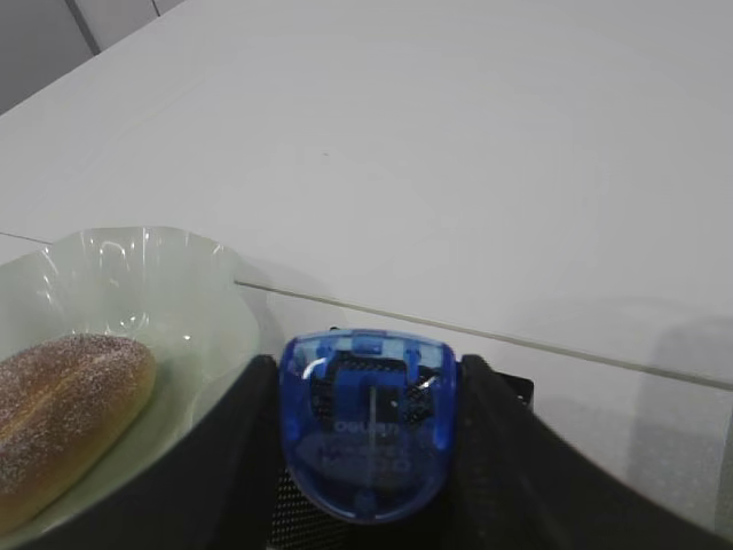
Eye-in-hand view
| farther from viewpoint the blue translucent pencil sharpener seen at (367,426) vs the spot at pixel (628,445) | The spot at pixel (628,445) |
| depth at the bread seen at (64,401) | 26cm |
| the plate seen at (136,275) z distance from camera | 36cm |
| the spot at pixel (504,138) z-depth | 47cm |
| the plate seen at (136,275) → the blue translucent pencil sharpener seen at (367,426) length | 29cm |
